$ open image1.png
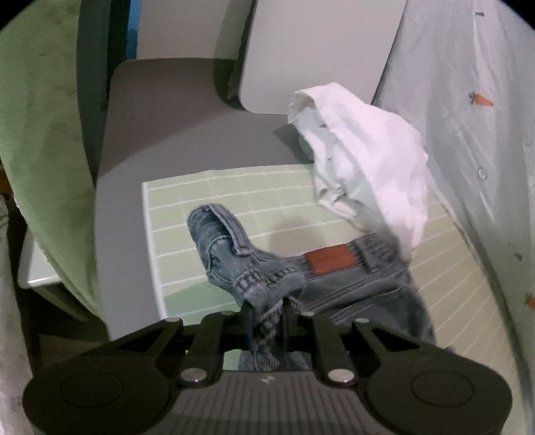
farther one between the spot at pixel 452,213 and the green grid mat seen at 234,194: the spot at pixel 452,213
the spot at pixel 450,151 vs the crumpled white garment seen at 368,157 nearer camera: the crumpled white garment seen at 368,157
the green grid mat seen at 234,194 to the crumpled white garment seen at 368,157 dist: 221 mm
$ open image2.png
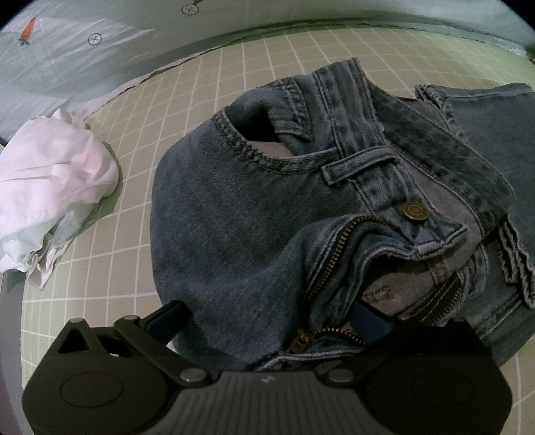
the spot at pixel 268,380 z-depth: 58 mm
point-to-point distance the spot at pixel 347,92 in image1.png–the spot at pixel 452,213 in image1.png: 398 mm
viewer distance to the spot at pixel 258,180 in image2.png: 138 mm
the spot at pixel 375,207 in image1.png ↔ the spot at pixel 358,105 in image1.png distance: 201 mm
